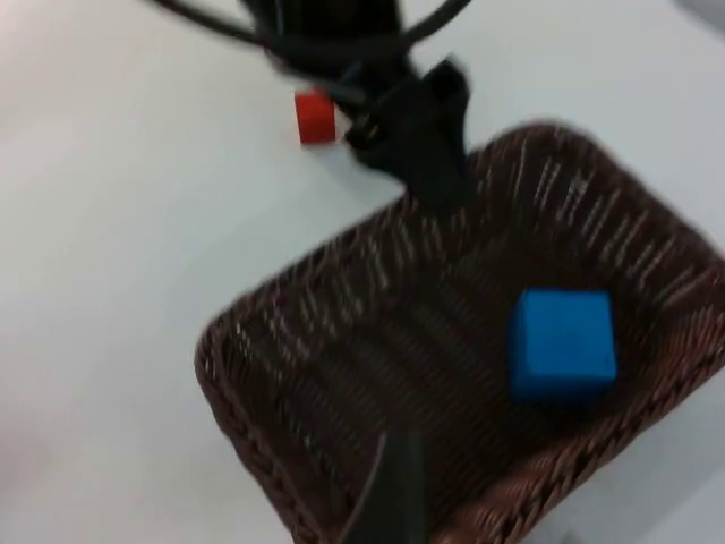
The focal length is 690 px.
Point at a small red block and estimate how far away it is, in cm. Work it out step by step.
Position in the image: (315, 110)
Edges: (297, 120), (334, 116)
Apparent size = sqrt((334 - 297)^2 + (120 - 116)^2) = 37 px
True size: about 2.8 cm
Depth = focal length * true size / apparent size = 690 * 2.8 / 37 = 52.2 cm
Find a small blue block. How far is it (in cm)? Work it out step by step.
Position in the image: (562, 359)
Edges: (562, 290), (562, 399)
Apparent size = 399 - 290 = 109 px
True size: about 6.6 cm
Depth = focal length * true size / apparent size = 690 * 6.6 / 109 = 41.8 cm
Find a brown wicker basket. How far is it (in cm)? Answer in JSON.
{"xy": [376, 337], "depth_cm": 45.8}
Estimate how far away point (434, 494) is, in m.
0.41
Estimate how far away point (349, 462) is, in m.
0.42
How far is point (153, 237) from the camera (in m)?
0.51
